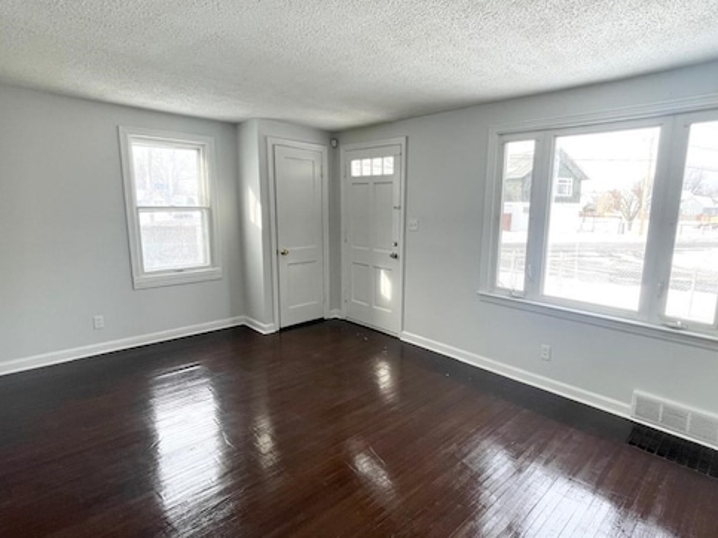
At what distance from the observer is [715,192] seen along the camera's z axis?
6.90 ft

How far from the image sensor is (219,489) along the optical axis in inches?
83.6

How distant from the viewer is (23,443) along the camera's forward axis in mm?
2624

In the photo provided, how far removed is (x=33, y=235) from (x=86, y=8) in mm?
2468

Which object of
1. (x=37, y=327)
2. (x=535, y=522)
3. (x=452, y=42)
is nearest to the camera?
(x=535, y=522)

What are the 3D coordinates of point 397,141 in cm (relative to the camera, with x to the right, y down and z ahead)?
(44, -136, 407)

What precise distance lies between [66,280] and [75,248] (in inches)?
11.7

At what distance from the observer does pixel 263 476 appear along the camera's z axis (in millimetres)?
2207

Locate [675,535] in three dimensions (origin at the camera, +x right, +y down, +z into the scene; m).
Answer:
(1.49, 1.25, 1.62)

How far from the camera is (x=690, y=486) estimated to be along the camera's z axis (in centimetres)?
189

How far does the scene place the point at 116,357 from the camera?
3.99m

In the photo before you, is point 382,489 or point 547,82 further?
point 547,82

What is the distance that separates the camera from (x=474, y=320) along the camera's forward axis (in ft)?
11.6

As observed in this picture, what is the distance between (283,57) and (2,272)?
3.05 meters

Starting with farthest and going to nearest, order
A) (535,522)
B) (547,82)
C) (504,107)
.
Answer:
(504,107) > (547,82) > (535,522)

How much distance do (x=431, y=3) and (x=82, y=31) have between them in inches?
73.8

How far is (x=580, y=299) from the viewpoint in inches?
111

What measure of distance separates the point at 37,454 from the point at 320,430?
1.64 m

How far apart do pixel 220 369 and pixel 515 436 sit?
8.50 feet

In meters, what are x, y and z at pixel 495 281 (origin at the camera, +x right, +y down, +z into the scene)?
(1.27, 0.12, 3.36)

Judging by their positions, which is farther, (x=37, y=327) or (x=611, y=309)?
(x=37, y=327)

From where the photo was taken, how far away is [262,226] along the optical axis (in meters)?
4.46

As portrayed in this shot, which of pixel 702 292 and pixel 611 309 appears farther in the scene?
pixel 611 309
